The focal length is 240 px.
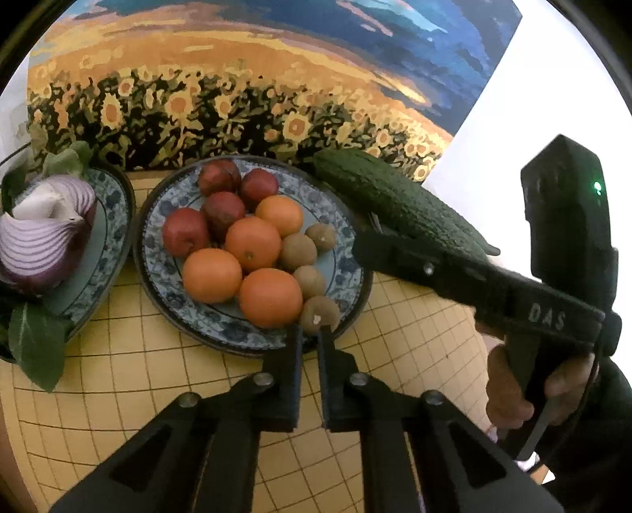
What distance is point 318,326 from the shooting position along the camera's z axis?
13.1 cm

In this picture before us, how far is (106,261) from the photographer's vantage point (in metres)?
0.117

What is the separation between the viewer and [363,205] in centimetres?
21.9

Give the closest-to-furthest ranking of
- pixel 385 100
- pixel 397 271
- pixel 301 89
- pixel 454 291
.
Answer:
pixel 454 291, pixel 397 271, pixel 301 89, pixel 385 100

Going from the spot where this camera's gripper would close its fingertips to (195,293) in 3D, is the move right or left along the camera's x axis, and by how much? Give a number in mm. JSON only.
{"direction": "left", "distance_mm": 58}

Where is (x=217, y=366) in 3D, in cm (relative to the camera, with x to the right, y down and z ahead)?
(-5.1, 5.6, 12.6)

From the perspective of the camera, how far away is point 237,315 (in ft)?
0.456

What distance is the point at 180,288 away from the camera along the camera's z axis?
0.434 feet

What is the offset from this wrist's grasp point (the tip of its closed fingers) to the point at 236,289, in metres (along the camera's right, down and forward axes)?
(-0.038, -0.024, -0.003)

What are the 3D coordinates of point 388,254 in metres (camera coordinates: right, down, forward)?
(0.042, -0.007, 0.117)

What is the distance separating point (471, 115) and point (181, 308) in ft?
1.357

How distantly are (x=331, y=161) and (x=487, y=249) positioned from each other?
26.6 cm

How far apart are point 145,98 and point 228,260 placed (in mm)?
160

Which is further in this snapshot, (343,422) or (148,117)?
(148,117)

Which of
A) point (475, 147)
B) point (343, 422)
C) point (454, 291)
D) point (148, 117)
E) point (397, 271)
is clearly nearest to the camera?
point (343, 422)

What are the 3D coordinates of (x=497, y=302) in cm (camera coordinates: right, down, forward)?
(6.4, 1.1, 6.2)

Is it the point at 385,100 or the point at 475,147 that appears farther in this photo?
the point at 475,147

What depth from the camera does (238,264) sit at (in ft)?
0.433

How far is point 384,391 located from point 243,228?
113 mm

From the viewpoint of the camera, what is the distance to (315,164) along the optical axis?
0.203 meters

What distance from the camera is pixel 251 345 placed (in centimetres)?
12.5

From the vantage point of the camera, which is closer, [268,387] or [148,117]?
[268,387]

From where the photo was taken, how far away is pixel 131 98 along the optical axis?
0.120 meters

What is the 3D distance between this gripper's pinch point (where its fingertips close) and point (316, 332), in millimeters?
6

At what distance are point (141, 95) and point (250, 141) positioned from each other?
4.48 inches

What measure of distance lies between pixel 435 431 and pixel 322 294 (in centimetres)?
11.0

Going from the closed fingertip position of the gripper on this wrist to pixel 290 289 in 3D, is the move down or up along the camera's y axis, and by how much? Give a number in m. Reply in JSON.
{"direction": "up", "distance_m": 0.024}
